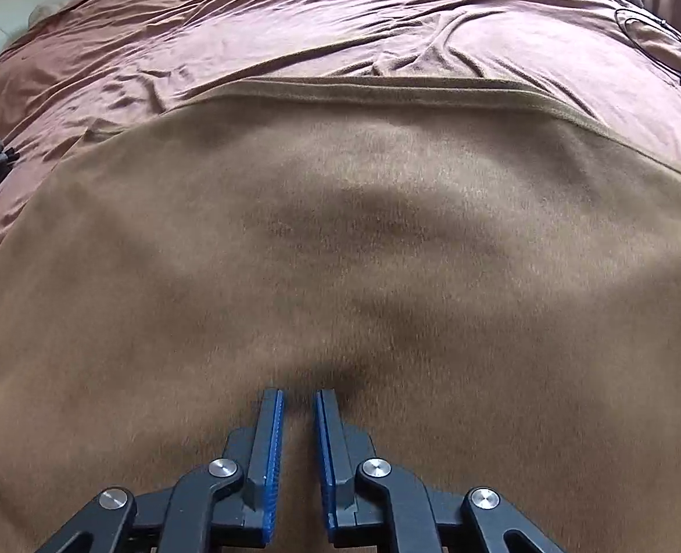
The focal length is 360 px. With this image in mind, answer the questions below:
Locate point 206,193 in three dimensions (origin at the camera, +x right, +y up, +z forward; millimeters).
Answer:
(-67, 44, 175)

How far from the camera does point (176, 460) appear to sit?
10.6 centimetres

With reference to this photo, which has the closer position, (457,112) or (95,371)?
(95,371)

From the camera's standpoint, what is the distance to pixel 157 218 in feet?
0.561

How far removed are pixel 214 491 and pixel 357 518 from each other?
0.031 meters

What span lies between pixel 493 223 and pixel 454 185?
0.025 m

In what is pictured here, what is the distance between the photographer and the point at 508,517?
0.189ft

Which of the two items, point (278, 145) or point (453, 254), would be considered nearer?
point (453, 254)

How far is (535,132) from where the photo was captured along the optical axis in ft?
0.549

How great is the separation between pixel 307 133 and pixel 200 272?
92 millimetres

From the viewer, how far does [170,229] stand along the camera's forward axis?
165 millimetres

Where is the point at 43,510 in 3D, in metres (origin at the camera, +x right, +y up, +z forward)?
(-0.126, -0.099, 0.093)

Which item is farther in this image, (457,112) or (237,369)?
(457,112)

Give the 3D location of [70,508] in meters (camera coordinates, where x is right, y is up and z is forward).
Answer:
(-0.109, -0.093, 0.095)

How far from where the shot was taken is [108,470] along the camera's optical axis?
0.340ft

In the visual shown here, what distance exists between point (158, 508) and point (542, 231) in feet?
0.526

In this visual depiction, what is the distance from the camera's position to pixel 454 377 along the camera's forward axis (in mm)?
112

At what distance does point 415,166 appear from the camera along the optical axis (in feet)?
0.519

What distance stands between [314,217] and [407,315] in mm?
59

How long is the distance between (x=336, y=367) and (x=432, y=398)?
1.29 inches

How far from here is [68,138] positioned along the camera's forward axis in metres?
0.324
